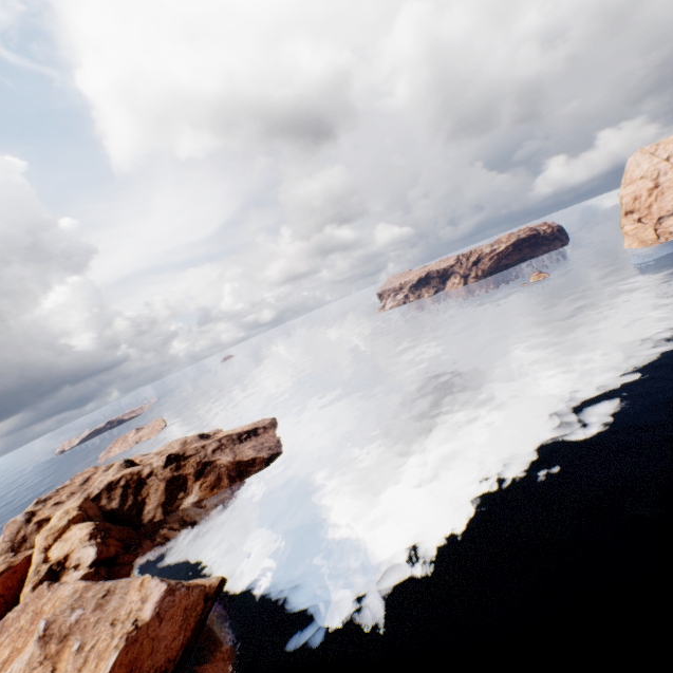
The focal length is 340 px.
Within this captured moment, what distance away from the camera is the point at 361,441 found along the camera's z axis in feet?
199

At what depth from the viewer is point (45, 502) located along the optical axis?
233 ft

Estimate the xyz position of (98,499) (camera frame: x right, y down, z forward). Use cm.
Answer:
(-4592, 3156, 6527)

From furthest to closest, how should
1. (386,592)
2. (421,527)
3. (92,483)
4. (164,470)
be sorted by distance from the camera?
1. (92,483)
2. (164,470)
3. (421,527)
4. (386,592)

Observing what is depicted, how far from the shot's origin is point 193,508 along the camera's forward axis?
62.5 metres

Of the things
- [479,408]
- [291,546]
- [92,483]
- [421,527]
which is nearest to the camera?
[421,527]

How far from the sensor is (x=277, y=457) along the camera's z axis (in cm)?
6818

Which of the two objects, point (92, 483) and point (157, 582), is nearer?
point (157, 582)

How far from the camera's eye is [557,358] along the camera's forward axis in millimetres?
60082

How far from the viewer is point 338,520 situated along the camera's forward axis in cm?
4345

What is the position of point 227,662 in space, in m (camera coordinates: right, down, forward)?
(-10.09, 30.35, 31.27)

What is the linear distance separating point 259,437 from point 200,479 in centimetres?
1631

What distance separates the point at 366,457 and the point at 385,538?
17.5 m

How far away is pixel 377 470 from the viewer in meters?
50.3

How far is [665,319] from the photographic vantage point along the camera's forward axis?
57643 millimetres

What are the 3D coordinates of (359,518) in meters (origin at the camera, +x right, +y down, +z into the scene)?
(2.91, 22.85, 42.26)

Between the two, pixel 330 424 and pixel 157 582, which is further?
pixel 330 424

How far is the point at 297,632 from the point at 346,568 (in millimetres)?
7041

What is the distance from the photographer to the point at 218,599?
39068 millimetres

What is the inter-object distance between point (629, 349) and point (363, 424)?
45.8 meters

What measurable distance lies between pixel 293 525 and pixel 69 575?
110 feet

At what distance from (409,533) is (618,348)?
46.5 meters
